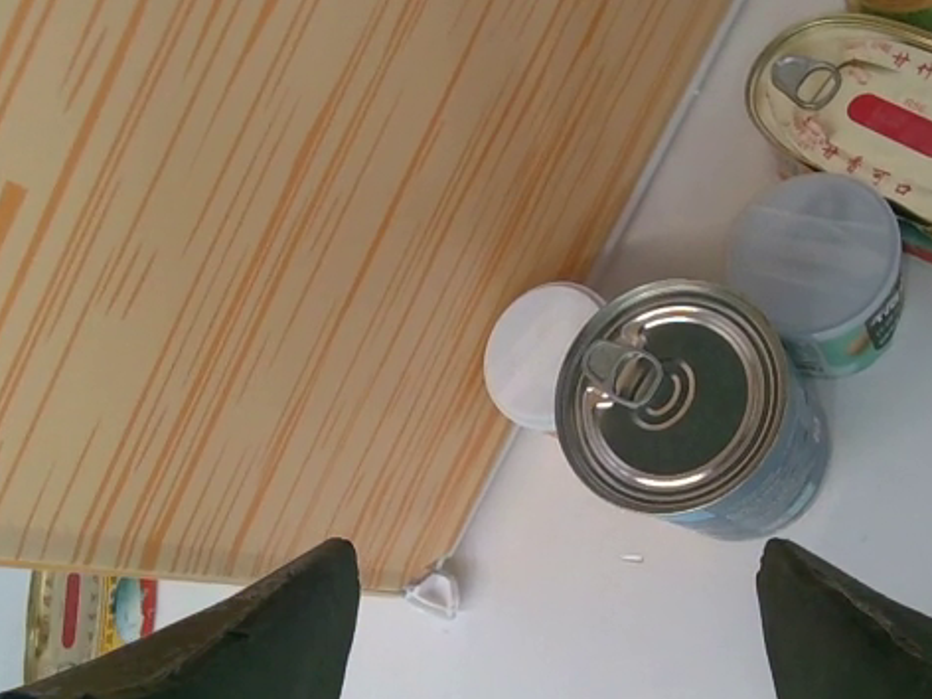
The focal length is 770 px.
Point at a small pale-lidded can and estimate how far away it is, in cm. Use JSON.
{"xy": [820, 249], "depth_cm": 29.6}
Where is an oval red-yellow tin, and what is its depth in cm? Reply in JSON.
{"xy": [915, 135], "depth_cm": 31.8}
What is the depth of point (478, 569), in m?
0.421
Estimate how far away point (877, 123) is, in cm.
32.6
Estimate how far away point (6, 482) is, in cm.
22.0
